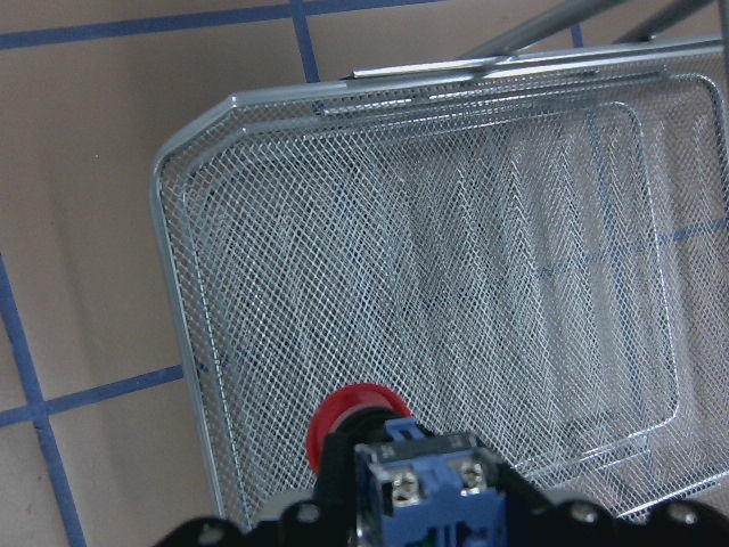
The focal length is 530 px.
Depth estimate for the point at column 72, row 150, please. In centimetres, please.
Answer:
Its depth is about 35.0 cm.
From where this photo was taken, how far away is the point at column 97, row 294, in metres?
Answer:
The camera is 0.359 m from the point at column 97, row 294.
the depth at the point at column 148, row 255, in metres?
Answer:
Depth: 0.367 m.
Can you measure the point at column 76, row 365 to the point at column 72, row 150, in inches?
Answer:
Just about 5.6 in.
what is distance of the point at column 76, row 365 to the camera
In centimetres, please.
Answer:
Maybe 35.7 cm.
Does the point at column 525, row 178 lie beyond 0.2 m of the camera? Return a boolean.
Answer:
True
